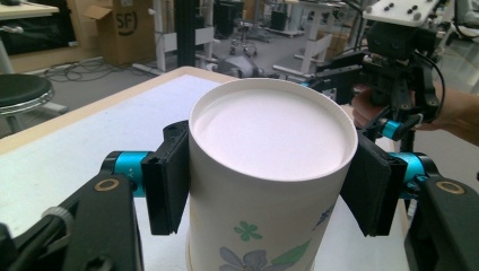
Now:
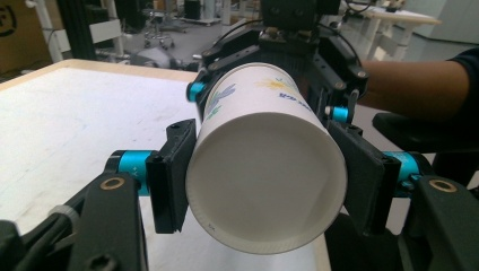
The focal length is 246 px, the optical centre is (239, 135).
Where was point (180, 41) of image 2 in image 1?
[262, 50]
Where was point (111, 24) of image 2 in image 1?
[206, 30]
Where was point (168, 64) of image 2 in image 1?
[251, 73]
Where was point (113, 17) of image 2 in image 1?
[209, 24]
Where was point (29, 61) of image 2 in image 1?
[139, 57]
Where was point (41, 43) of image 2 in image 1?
[151, 43]
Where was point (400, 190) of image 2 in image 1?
on the gripper
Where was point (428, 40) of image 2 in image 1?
out of view
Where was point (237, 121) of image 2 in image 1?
moved
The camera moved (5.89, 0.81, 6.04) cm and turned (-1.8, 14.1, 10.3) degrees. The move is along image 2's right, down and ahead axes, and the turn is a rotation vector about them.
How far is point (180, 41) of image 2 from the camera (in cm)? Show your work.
Same point in image 1: (262, 50)
Lens distortion: small
With the camera's turn undone = (262, 50) rotated by (1.8, -14.1, -10.3) degrees = (184, 43)
Shift in x = 184 - 180 = 4 px, too small to triangulate
Depth ≈ 341.8 cm
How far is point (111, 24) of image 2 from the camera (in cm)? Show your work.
Same point in image 1: (206, 30)
Lens distortion: small
With the camera's turn undone = (206, 30) rotated by (1.8, -14.1, -10.3) degrees = (119, 26)
Shift in x = 119 - 111 = 8 px, too small to triangulate
Depth ≈ 227.3 cm
